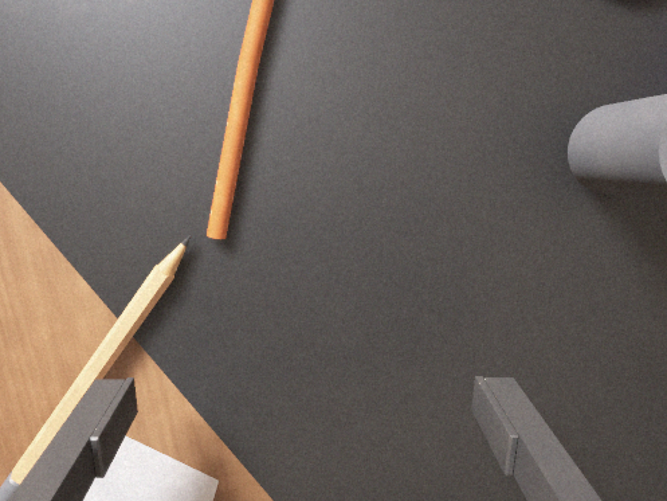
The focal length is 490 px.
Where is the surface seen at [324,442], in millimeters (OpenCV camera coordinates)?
(-3, 66, 172)

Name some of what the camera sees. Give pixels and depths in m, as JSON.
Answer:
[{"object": "pencil", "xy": [97, 366], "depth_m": 0.157}, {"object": "cylinder", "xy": [663, 147], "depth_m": 0.115}]

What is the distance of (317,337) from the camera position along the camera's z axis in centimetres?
16.4

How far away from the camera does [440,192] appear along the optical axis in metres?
0.16

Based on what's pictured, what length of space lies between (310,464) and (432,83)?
13.3cm

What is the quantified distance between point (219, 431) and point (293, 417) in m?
0.03

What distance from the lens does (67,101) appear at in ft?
0.48

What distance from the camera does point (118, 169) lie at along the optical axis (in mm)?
152

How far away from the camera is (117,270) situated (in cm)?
15.8

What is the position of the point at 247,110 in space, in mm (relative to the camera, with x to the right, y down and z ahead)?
(-26, -42, 146)

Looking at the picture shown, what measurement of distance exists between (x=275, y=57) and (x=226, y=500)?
152 millimetres

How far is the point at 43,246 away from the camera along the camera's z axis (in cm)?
15.7

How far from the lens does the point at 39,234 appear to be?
0.16 meters

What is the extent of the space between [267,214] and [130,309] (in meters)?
0.05

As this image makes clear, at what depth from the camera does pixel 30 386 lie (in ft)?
0.54
